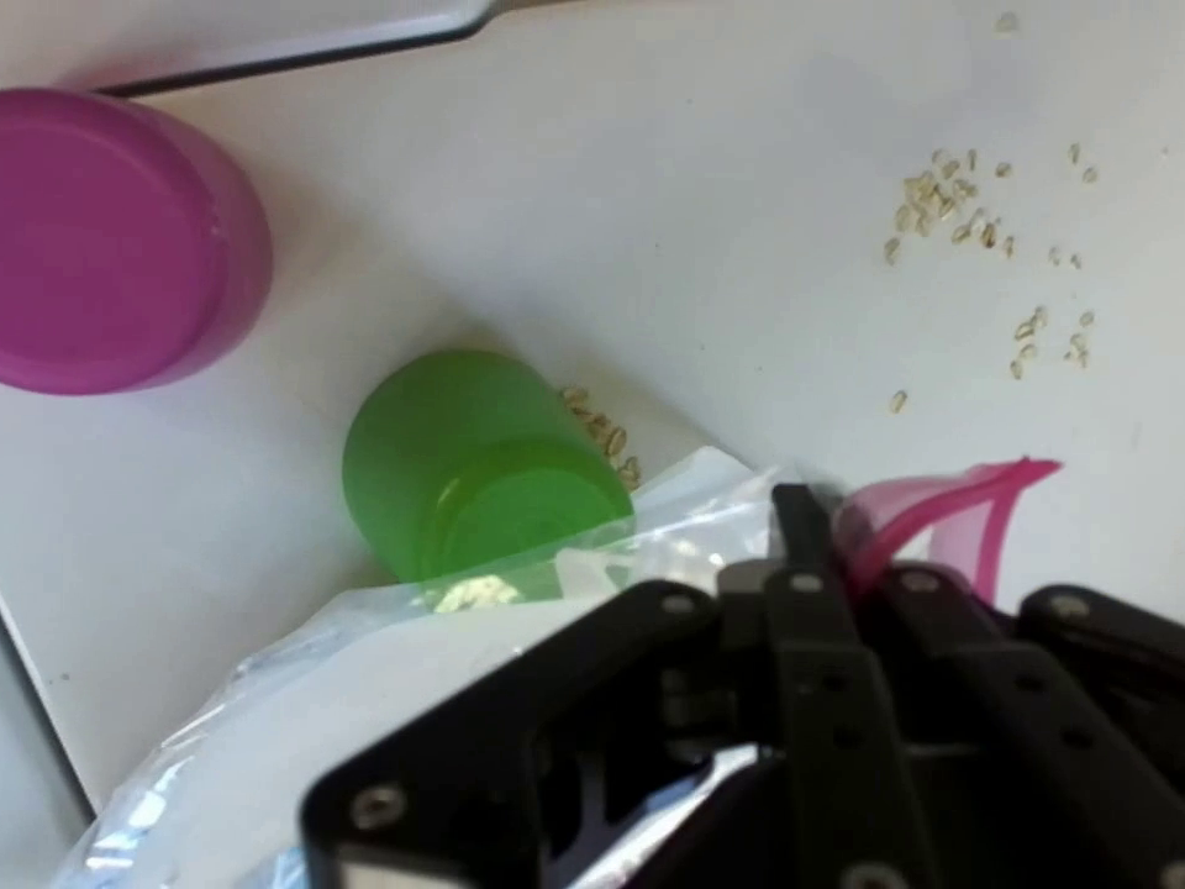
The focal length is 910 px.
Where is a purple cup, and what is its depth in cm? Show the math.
Position in the image: (68, 241)
Endpoints: (73, 90), (73, 395)
Apparent size = 395 − 90 = 305 px
True size ≈ 5.7 cm
Distance from the camera = focal length × true size / apparent size = 910 × 5.7 / 305 = 17.0 cm
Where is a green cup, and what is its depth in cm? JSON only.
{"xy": [449, 451], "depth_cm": 21.2}
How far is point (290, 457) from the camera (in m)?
0.275
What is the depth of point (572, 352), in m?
0.302
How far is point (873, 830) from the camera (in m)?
0.074
